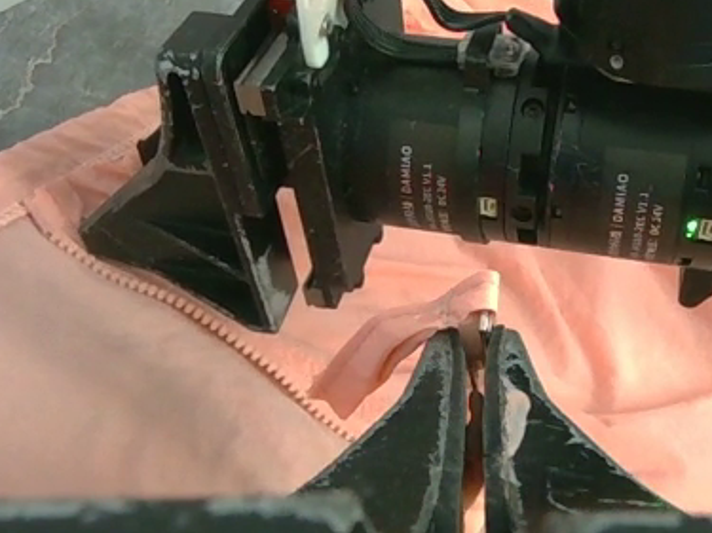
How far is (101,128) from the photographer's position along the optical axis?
1.082ft

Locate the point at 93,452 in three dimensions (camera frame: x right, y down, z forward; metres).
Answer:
(-0.076, 0.055, 0.260)

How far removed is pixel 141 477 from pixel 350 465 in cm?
18.8

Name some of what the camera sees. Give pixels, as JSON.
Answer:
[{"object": "zipper teeth", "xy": [224, 334]}]

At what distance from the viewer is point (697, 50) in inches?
6.73

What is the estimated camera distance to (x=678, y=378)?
40.9cm

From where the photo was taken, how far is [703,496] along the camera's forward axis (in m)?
0.36

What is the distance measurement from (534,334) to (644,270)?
111 millimetres

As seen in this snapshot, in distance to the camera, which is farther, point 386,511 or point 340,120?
point 340,120

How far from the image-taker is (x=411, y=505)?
7.5 centimetres

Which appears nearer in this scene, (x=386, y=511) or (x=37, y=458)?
(x=386, y=511)

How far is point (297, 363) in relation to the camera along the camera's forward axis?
311 millimetres

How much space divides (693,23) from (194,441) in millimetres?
197

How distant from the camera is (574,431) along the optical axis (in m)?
0.10

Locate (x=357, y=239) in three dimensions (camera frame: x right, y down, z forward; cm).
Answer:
(0.1, -0.8, 24.2)

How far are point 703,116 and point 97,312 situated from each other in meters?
0.20

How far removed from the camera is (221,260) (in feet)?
0.87

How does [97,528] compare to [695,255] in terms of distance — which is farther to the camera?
[695,255]
